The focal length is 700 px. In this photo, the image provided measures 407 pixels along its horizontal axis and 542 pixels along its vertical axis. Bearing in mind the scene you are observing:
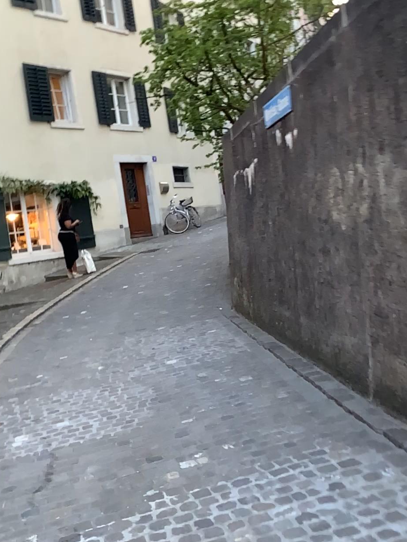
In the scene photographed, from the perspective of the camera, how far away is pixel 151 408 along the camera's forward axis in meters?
4.92

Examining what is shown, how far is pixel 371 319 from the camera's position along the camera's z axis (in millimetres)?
4253

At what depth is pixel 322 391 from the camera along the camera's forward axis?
469 centimetres

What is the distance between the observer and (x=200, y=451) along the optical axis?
13.1 feet

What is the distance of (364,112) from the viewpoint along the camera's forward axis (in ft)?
13.6

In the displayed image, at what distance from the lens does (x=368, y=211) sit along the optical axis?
4.19 m

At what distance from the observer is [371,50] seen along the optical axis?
399 centimetres

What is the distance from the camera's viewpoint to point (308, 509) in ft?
10.2

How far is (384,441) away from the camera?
372 cm

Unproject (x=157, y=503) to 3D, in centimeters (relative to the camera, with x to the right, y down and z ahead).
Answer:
(-22, 110, 340)

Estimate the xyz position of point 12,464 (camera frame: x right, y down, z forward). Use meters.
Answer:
(-1.13, 1.15, 4.24)
